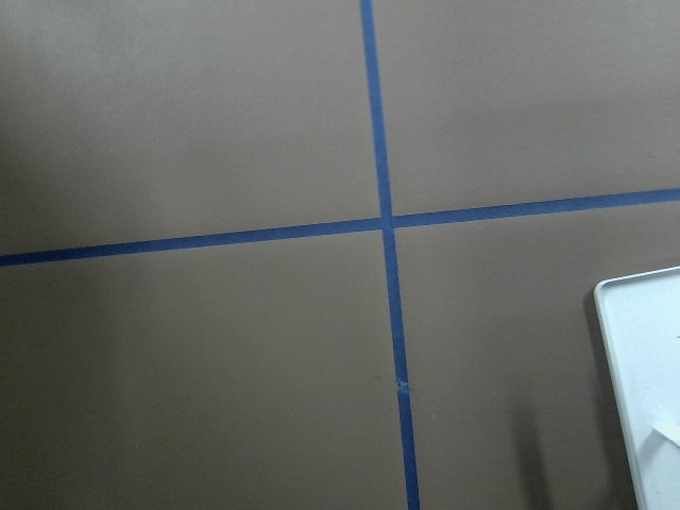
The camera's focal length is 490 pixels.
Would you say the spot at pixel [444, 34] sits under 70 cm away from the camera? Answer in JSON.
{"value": true}
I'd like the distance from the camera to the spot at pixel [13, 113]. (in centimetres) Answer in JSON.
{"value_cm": 44.5}
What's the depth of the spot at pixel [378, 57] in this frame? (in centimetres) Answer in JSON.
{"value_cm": 40.5}
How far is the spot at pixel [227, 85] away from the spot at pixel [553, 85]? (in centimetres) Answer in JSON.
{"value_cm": 26.5}
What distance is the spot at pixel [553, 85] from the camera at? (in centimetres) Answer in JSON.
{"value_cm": 38.8}
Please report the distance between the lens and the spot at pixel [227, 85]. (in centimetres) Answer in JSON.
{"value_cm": 42.1}
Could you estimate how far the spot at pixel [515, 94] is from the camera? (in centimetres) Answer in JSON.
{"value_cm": 39.2}
